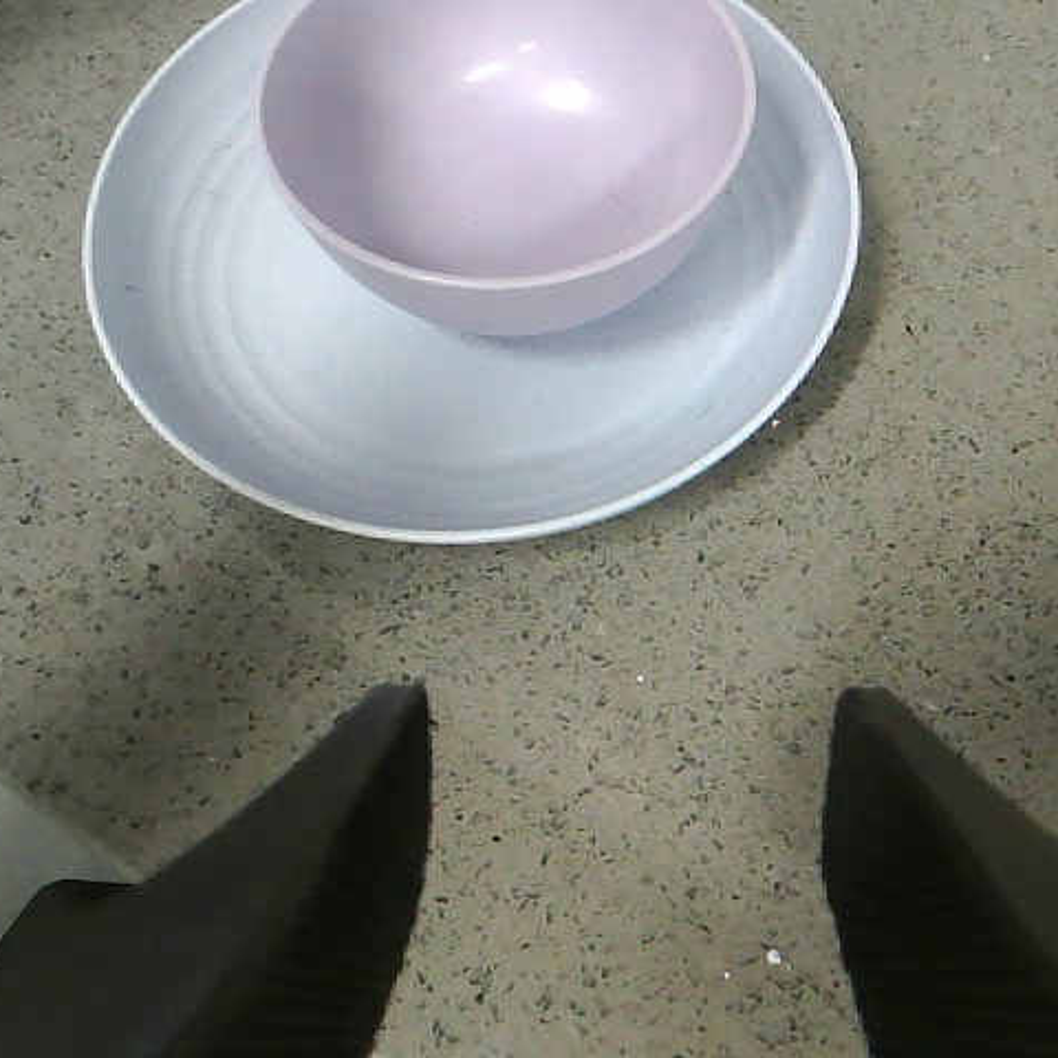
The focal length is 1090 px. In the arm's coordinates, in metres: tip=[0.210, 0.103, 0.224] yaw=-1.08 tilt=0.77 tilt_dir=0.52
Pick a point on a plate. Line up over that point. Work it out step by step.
Plate: pixel (355, 417)
Going straight down, the gripper lands at: (634, 876)
Offset right in the image ≈ -0.078 m
Offset up in the image ≈ 0.119 m
Image right, in the arm's axes = (cos(yaw), sin(yaw)) = (cos(-1.08), sin(-1.08)) = (0.471, -0.882)
Image up, in the arm's axes = (-sin(yaw), cos(yaw)) = (0.882, 0.471)
Move = offset right × image right + offset up × image up = -0.078 × (0.471, -0.882) + 0.119 × (0.882, 0.471) = (0.068, 0.125) m
Goal = tip + move = (0.210, 0.103) + (0.068, 0.125) = (0.278, 0.228) m
Distance to move = √(0.068² + 0.125²) = 0.142 m
Lined up before the move (within 0.02 m)? 0.142 ≥ 0.02, so no
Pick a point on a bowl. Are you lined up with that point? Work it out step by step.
Bowl: pixel (508, 164)
Going straight down, the gripper lands at: (634, 876)
Offset right in the image ≈ -0.041 m
Offset up in the image ≈ 0.209 m
Image right, in the arm's axes = (cos(yaw), sin(yaw)) = (cos(-1.08), sin(-1.08)) = (0.471, -0.882)
Image up, in the arm's axes = (-sin(yaw), cos(yaw)) = (0.882, 0.471)
Move = offset right × image right + offset up × image up = -0.041 × (0.471, -0.882) + 0.209 × (0.882, 0.471) = (0.165, 0.135) m
Goal = tip + move = (0.210, 0.103) + (0.165, 0.135) = (0.375, 0.238) m
Distance to move = √(0.165² + 0.135²) = 0.213 m
Lined up (within 0.02 m)? 0.213 ≥ 0.02, so no
